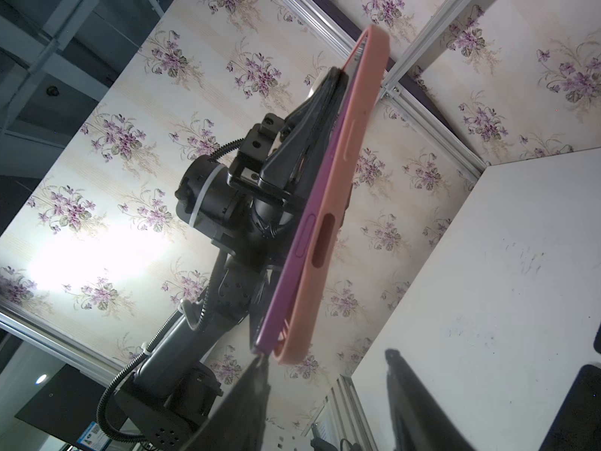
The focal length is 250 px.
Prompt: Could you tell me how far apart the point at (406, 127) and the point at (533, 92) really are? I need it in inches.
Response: 12.1 inches

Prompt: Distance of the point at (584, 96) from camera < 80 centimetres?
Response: Yes

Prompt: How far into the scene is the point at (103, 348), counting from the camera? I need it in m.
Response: 0.720 metres

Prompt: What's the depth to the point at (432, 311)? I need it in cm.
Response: 58.2 centimetres

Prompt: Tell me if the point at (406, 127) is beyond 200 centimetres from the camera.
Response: No

